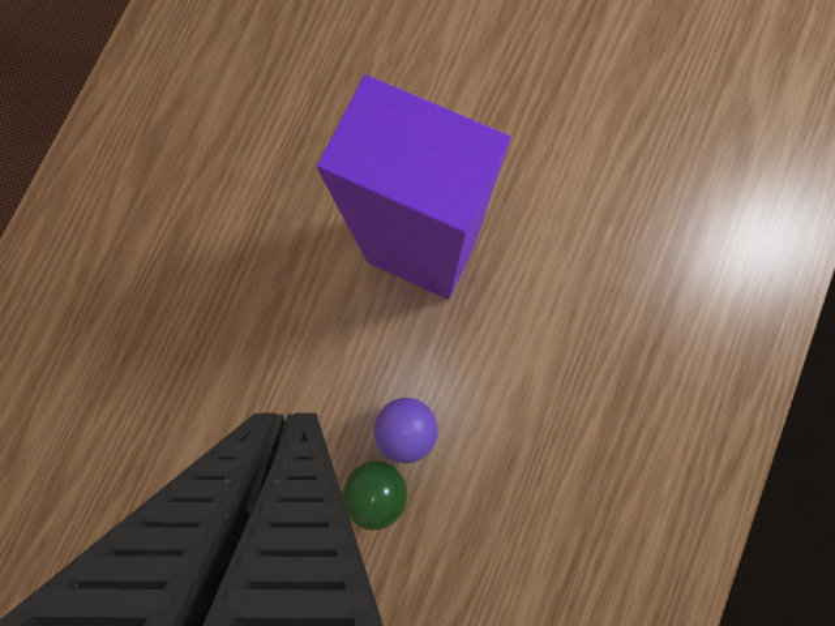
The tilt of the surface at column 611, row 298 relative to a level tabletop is 0 deg.
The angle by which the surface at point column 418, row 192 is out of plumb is 90 deg.
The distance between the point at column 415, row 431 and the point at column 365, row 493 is 6.5 centimetres.
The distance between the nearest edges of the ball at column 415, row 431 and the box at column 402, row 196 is 9.9 centimetres.
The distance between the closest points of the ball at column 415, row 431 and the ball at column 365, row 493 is 0.5 centimetres.
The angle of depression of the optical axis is 82 deg.
